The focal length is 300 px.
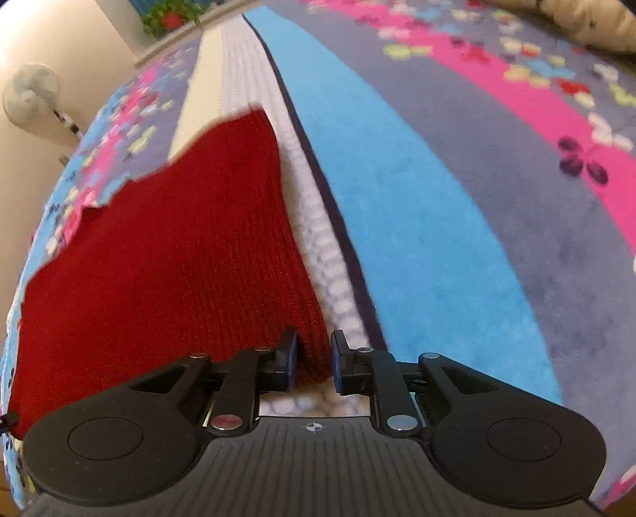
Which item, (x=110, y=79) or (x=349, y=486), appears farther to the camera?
(x=110, y=79)

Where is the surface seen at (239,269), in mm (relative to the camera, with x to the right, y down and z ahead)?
(-56, 3, 216)

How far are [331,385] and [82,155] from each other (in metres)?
1.027

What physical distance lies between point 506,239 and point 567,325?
7.7cm

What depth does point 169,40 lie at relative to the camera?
1.353 m

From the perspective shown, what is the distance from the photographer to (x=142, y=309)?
8.92 inches

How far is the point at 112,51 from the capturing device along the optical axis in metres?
1.224

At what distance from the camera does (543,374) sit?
0.132 metres

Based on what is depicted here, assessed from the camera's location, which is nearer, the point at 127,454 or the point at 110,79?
the point at 127,454

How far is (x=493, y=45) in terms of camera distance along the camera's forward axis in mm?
333

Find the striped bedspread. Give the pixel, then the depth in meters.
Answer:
[417,207], 0.217 meters

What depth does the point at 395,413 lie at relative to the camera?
0.198 feet

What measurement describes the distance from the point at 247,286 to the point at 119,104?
1.172 m

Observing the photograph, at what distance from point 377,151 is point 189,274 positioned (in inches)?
7.83

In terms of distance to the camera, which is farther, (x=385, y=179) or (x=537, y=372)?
(x=385, y=179)

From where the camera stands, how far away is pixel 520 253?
173 millimetres

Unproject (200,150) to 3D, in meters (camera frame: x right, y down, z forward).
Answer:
(-0.131, -0.130, 0.301)

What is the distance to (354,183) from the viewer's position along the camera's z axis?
248 millimetres
